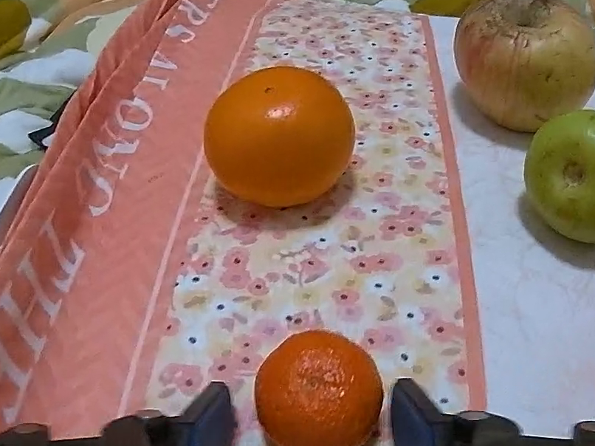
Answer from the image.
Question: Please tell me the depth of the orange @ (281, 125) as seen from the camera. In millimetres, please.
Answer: 195 millimetres

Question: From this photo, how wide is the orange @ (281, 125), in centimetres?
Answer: 6 centimetres

